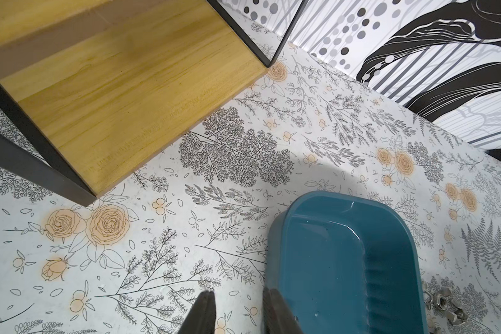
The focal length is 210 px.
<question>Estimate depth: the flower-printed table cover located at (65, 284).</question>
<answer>7.7 in</answer>
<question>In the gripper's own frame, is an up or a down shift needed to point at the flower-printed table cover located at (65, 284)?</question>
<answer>down</answer>
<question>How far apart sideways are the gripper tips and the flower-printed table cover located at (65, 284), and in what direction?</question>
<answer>left: 6.2 in</answer>
